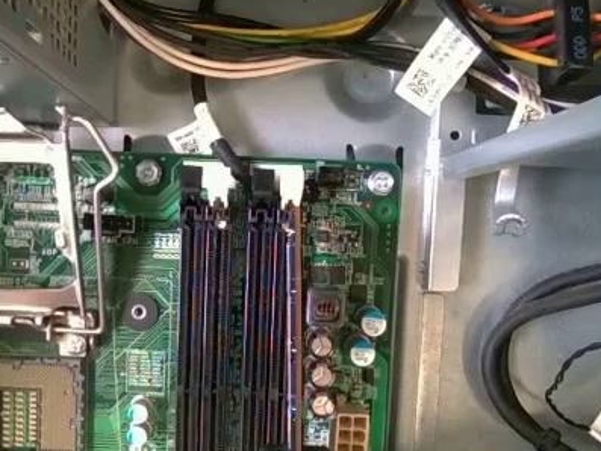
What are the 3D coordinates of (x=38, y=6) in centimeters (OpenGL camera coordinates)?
(-5.6, 4.7, -12.7)

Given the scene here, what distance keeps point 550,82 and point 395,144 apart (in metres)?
0.05

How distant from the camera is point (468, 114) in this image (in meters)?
0.20

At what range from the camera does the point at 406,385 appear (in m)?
0.20

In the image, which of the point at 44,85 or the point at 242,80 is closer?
the point at 44,85

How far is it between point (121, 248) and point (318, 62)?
87 mm

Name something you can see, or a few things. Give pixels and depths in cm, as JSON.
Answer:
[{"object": "CPU socket", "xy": [20, 426], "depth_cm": 18.0}, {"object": "ram", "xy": [298, 348], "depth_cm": 17.9}]

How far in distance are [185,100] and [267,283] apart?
0.215 feet

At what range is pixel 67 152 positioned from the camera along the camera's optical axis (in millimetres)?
157

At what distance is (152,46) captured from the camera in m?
0.18

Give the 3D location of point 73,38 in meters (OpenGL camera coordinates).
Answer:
(-0.057, 0.047, -0.151)

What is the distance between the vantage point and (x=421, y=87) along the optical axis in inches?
6.61

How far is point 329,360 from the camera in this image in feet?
0.60

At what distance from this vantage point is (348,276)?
7.45 inches

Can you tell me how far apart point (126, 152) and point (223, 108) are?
0.114 feet

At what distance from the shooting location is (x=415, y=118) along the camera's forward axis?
0.664 feet

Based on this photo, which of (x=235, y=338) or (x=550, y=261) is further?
(x=550, y=261)

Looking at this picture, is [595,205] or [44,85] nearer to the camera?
[44,85]
